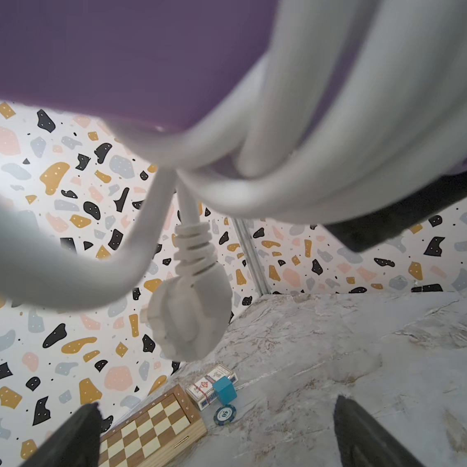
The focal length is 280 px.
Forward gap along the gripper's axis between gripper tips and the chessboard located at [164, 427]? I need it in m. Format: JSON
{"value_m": 0.222}

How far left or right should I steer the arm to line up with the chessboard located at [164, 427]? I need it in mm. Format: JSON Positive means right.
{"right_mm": -87}

